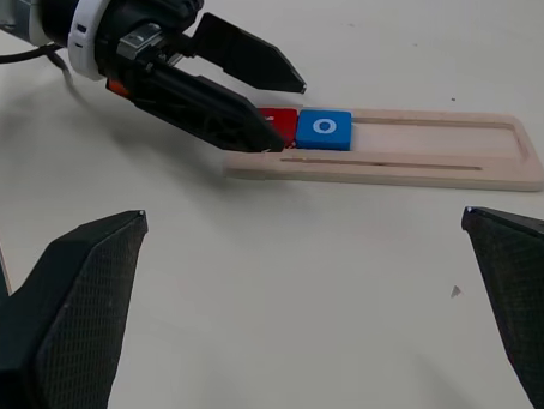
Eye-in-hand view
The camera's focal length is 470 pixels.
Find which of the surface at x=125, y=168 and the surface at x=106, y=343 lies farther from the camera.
The surface at x=125, y=168 is farther.
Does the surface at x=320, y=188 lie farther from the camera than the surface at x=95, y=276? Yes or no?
yes
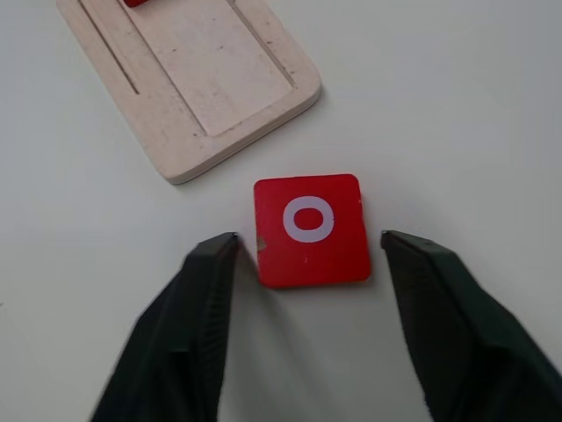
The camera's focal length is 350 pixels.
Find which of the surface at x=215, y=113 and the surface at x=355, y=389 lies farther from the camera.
The surface at x=215, y=113 is farther.
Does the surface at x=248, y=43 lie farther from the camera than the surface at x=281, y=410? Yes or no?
yes
